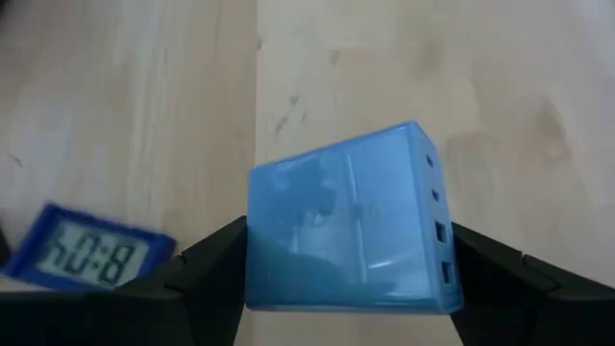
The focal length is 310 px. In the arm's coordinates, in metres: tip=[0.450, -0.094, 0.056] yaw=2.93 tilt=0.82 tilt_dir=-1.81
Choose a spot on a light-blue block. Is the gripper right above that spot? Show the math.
Light-blue block: pixel (346, 226)
Spot straight below the gripper: (339, 227)
Gap right in the image: about -0.002 m
Gap up in the image: about -0.009 m
Image right, in the arm's axes = (cos(yaw), sin(yaw)) = (cos(2.93), sin(2.93)) = (-0.978, 0.210)
Image up, in the arm's axes = (-sin(yaw), cos(yaw)) = (-0.210, -0.978)
Move = gap right * image right + gap up * image up = -0.002 * (-0.978, 0.210) + (-0.009) * (-0.210, -0.978) = (0.004, 0.008) m
Goal = tip + move = (0.450, -0.094) + (0.004, 0.008) = (0.454, -0.086) m
Length of the move = sqrt(0.004^2 + 0.008^2) = 0.009 m
Lined up (within 0.02 m)? 0.009 < 0.02, so yes
